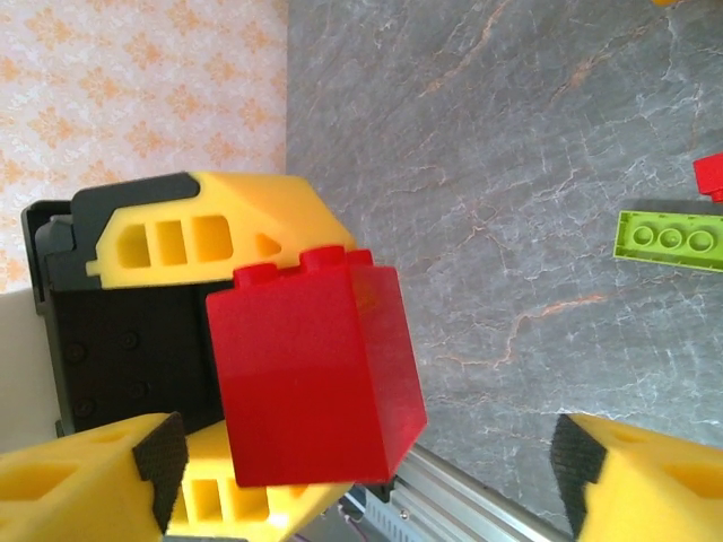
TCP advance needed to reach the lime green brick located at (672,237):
185 millimetres
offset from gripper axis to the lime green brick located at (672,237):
190 millimetres right and 30 millimetres down
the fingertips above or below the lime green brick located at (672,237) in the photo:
below
